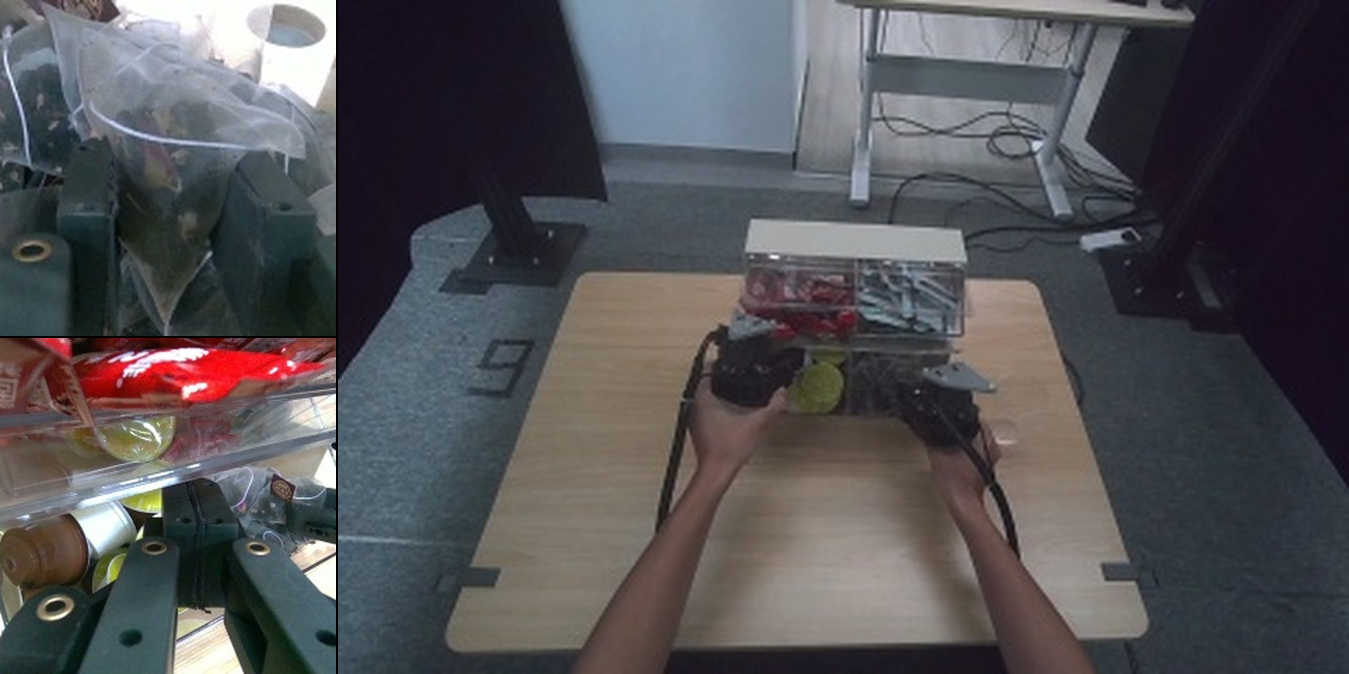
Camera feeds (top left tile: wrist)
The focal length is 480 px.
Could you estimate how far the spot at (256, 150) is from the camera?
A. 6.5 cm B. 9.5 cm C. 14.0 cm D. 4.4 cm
B. 9.5 cm
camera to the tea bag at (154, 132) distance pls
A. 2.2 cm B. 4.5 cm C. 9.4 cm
C. 9.4 cm
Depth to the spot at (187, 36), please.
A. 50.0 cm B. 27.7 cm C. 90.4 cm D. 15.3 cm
D. 15.3 cm
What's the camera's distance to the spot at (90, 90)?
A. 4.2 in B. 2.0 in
A. 4.2 in
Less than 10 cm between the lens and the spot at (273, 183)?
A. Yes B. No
A. Yes
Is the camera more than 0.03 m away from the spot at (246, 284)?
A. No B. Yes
B. Yes
